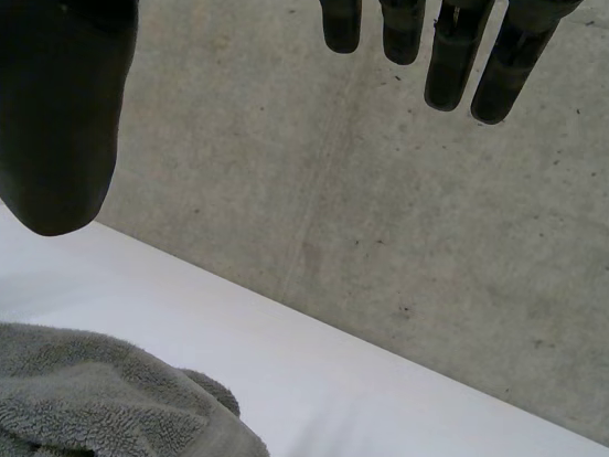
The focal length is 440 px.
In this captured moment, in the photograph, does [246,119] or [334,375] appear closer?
[334,375]

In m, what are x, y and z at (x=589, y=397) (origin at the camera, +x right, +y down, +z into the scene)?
(0.421, 0.250, 0.631)

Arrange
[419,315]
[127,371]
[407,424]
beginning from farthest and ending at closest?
[419,315], [407,424], [127,371]

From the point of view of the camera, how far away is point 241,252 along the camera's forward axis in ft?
2.642

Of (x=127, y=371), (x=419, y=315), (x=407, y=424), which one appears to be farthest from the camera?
(x=419, y=315)

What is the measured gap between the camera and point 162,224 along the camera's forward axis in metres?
0.858

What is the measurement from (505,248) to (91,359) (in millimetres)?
572

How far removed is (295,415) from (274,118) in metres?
0.484

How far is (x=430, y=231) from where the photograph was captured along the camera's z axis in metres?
0.688

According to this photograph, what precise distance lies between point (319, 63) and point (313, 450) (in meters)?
0.575

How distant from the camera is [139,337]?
1.840 feet

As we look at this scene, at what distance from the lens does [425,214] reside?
2.257 feet

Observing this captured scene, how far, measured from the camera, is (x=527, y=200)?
63.5cm

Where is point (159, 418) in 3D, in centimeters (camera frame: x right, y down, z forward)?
(-8.3, 10.9, 25.2)

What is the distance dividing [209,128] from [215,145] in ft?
0.110

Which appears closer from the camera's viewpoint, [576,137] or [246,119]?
[576,137]

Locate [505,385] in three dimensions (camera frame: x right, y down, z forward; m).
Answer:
(0.313, 0.244, 0.670)

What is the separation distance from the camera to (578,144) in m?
0.606

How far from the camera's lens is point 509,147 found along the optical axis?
0.637m

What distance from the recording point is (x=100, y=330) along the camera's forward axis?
0.551 meters

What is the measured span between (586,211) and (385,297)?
1.063 feet

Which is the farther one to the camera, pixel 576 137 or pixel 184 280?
pixel 184 280

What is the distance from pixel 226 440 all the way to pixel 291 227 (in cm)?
49.4
